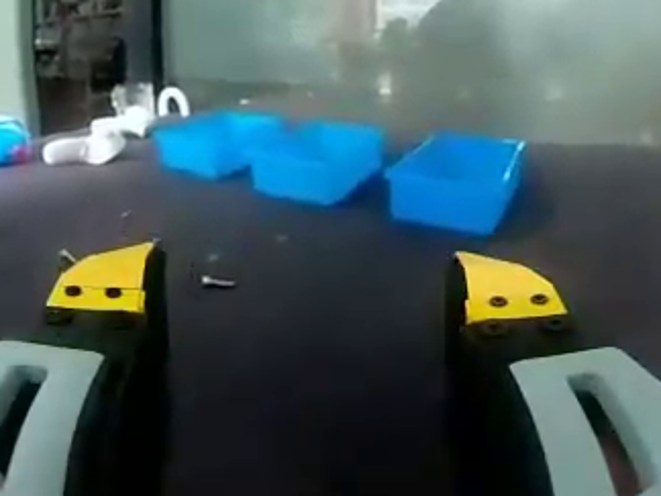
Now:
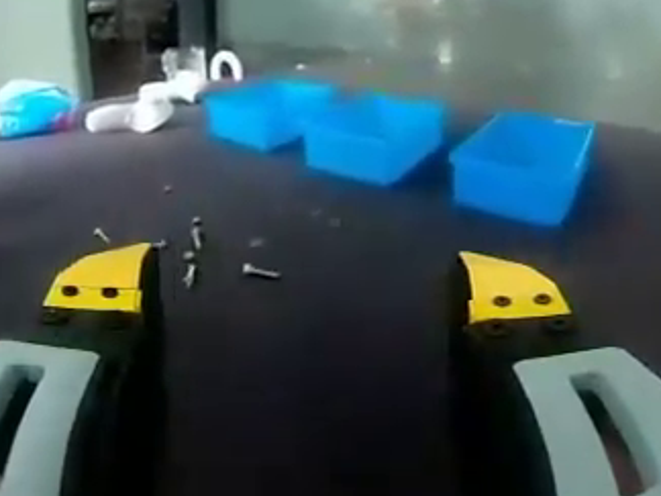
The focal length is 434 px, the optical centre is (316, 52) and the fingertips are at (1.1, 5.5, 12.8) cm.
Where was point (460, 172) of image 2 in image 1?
[396, 188]
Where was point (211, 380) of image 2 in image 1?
[205, 386]
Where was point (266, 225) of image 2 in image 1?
[221, 243]
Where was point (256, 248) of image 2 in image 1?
[213, 262]
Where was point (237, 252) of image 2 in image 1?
[197, 266]
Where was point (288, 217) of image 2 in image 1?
[241, 236]
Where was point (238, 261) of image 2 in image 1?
[198, 274]
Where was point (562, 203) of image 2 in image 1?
[493, 213]
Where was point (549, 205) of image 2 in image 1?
[481, 215]
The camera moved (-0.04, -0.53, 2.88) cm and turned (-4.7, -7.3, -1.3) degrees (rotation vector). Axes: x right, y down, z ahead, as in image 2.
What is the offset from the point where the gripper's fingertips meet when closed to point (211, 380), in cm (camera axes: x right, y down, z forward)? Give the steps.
Match in image 1: (205, 386)
Lens distortion: large, but it mostly cancels out here
With the camera's turn undone = (205, 386) rotated by (4.7, 7.3, 1.3) degrees = (260, 324)
Disparity in y = 324 - 380 = -56 px
Pixels from centre = 324 - 52 = 272 px
Depth = (focal length · move down - pixels from centre · move ahead) / disparity = (434 · (-0.53) - 272 · 2.88) / (-56) = (-230.02 - 783.36) / (-56) = -1013.38 / (-56) = 18.1 cm
Right of the camera ≈ -5.7 cm
Down from the camera ≈ 17.9 cm
From the fingertips = (right, down, depth) - fingertips = (-5.7, 17.9, 18.1) - (1.1, 5.5, 12.8) = (-6.8, 12.4, 5.3) cm
Would closing now pinch that exact spot? no
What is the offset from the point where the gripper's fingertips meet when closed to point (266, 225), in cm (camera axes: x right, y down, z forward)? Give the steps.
Match in image 1: (221, 243)
Lens distortion: too large to triangulate
Depth ≈ 35.1 cm
Right of the camera ≈ -4.3 cm
Down from the camera ≈ 14.9 cm
From the fingertips = (right, down, depth) - fingertips = (-4.3, 14.9, 35.1) - (1.1, 5.5, 12.8) = (-5.4, 9.4, 22.3) cm
Would closing now pinch that exact spot? no
